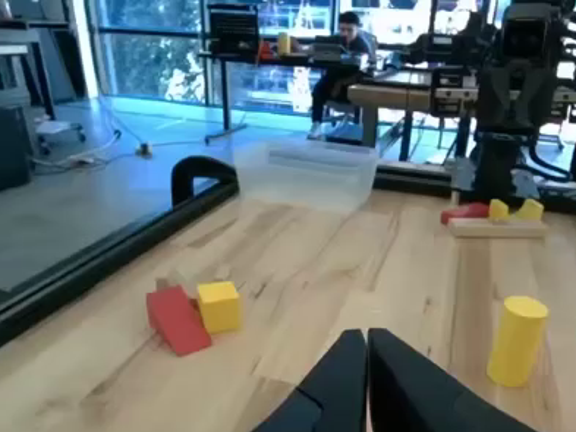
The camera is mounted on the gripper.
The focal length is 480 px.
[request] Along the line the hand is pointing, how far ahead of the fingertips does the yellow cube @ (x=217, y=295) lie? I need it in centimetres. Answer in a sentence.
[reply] Along where the gripper points, the separation between its tips and the yellow cube @ (x=217, y=295) is 25.5cm.
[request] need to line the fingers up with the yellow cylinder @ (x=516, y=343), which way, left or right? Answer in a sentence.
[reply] Compared with the jaws, the yellow cylinder @ (x=516, y=343) is off to the right.
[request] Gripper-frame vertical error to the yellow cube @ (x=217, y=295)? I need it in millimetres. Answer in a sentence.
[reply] The TCP, moving up or down in the tool frame to center on the yellow cube @ (x=217, y=295), needs to go 95mm down.
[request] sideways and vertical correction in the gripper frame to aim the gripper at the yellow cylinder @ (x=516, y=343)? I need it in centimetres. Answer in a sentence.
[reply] The in-plane displacement from the gripper axis to the yellow cylinder @ (x=516, y=343) amounts to 12.4cm to the right and 10.5cm down.
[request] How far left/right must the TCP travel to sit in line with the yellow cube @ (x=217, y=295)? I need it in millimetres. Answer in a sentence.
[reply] The left-right offset of the yellow cube @ (x=217, y=295) with respect to the end effector is 94mm to the left.
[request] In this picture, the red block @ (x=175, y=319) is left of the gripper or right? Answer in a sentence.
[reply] Relative to my fingers, the red block @ (x=175, y=319) is on my left.
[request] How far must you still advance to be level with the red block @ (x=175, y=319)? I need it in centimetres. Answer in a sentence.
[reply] Along the tool axis, the red block @ (x=175, y=319) sits beyond the tool tip by 24.3cm.
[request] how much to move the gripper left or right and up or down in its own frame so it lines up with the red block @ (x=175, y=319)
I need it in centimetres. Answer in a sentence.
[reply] In the gripper frame, pointing the fingers straight at the red block @ (x=175, y=319) calls for a shift of 12.7cm to the left and 11.1cm down.
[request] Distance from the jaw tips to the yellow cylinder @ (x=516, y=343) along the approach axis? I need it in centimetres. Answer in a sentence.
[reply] Moving straight along its axis, the tool tip reaches the level of the yellow cylinder @ (x=516, y=343) after 19.4cm.
